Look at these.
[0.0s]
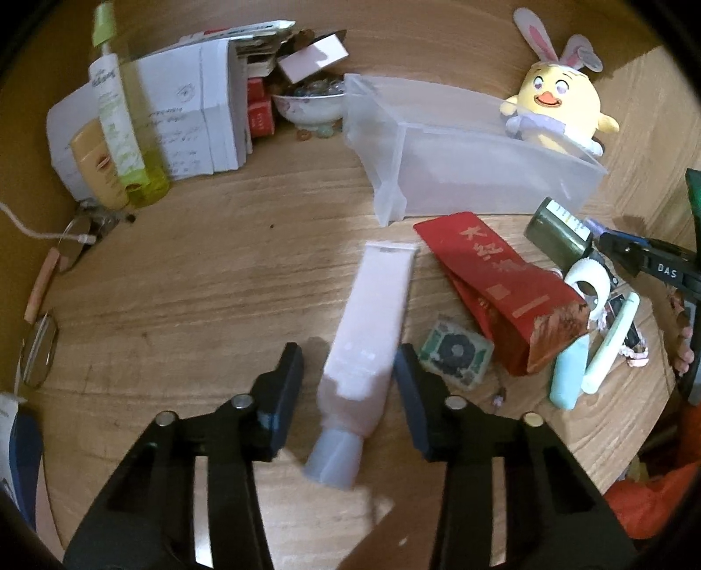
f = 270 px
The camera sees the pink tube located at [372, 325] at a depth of 0.133 m.
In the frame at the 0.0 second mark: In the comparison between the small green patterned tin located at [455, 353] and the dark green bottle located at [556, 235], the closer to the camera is the small green patterned tin.
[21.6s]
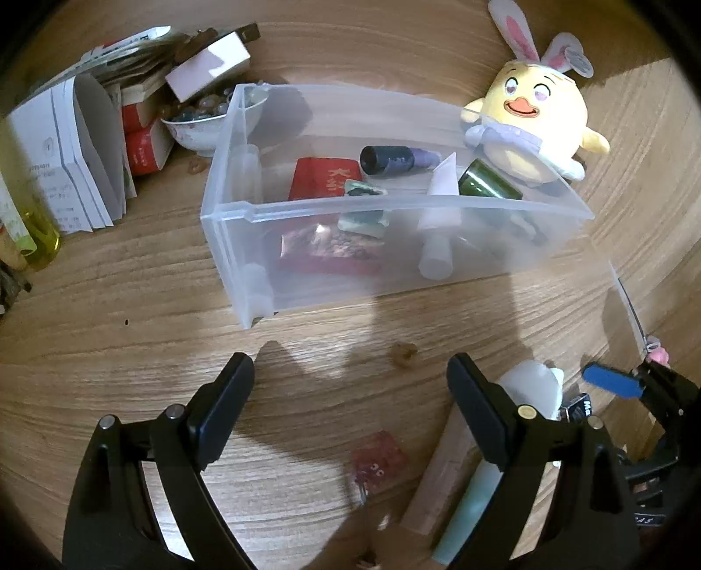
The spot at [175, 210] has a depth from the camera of 0.174 m.
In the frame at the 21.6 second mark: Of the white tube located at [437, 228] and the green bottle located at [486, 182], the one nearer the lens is the white tube.
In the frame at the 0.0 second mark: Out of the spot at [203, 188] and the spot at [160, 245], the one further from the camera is the spot at [203, 188].
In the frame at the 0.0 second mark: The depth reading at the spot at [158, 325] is 0.132 m.
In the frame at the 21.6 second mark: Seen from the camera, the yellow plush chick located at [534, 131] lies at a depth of 0.220 m.
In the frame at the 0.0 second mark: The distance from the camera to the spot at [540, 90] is 0.251 m.
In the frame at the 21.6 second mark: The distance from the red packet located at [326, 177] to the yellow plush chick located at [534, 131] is 0.251 m.
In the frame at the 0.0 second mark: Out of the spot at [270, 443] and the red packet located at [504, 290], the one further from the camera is the red packet located at [504, 290].
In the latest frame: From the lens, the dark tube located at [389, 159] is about 0.208 m away.
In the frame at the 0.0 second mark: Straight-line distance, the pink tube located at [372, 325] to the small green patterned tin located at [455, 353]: 0.044 m.
